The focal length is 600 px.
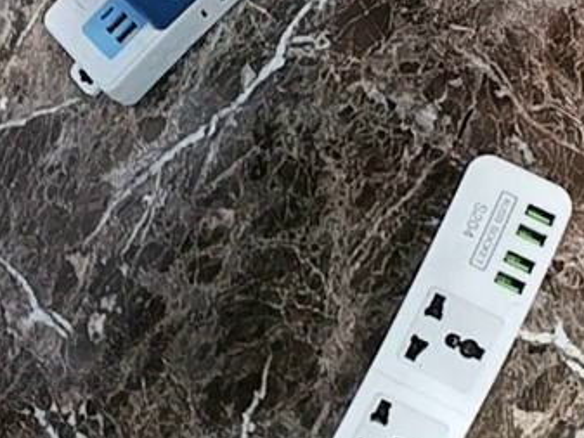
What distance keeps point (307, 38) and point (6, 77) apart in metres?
0.20

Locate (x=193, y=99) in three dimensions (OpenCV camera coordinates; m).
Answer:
(-0.053, -0.064, 0.314)

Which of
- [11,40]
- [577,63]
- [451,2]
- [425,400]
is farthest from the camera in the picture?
[11,40]

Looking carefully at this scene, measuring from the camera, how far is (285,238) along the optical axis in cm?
28.9

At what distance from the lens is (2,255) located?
33.0 centimetres

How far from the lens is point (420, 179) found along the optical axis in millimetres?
278

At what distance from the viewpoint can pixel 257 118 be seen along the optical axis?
0.30m

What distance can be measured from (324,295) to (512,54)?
0.497ft

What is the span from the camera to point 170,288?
0.30 meters

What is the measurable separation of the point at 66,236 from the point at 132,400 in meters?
0.10

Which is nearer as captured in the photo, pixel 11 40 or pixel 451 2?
pixel 451 2

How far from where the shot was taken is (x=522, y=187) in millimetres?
236

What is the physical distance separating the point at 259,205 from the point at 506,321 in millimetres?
132

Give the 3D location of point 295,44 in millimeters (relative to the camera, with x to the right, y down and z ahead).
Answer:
(2, -92, 305)

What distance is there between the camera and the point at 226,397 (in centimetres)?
28.3

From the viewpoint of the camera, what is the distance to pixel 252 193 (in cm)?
29.7

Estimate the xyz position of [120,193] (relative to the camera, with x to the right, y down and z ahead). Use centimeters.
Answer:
(-9.4, -1.4, 31.6)

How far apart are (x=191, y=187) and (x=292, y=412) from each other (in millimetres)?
124

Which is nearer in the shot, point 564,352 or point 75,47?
point 564,352

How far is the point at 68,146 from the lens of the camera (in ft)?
1.08

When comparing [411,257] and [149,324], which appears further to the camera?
[149,324]

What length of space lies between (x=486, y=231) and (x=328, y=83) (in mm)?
113

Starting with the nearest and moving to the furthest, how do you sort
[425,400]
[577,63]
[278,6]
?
[425,400]
[577,63]
[278,6]
